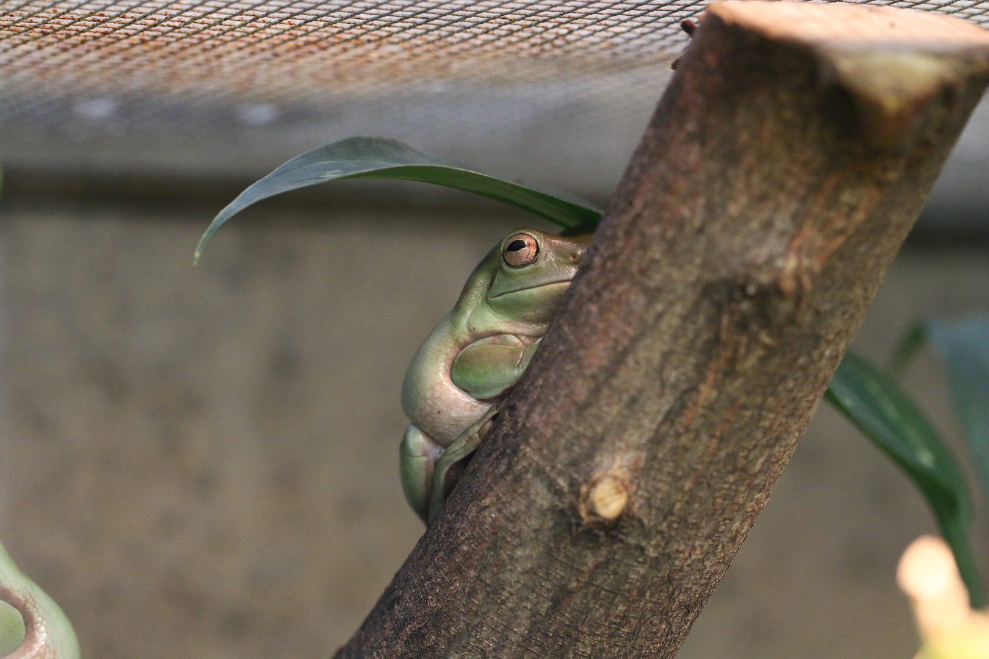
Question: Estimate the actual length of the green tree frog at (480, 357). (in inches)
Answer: 3

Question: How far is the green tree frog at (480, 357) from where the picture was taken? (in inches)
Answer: 10

